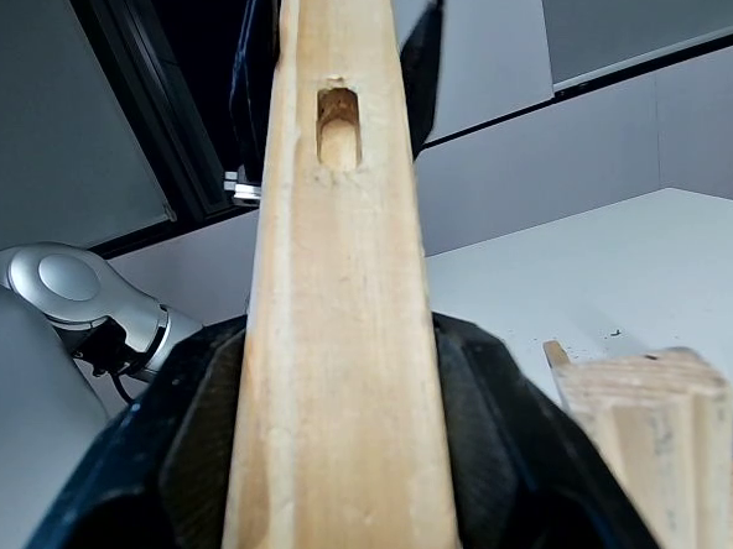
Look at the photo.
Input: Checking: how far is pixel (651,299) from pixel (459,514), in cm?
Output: approx 55.9 cm
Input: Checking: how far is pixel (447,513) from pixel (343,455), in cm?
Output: approx 1.9 cm
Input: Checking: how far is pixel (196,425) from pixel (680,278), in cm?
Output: approx 64.7 cm
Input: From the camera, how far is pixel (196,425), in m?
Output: It's about 0.055 m away.
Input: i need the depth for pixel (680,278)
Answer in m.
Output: Maybe 0.522 m.
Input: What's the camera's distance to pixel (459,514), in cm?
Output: I'd estimate 6.3 cm.
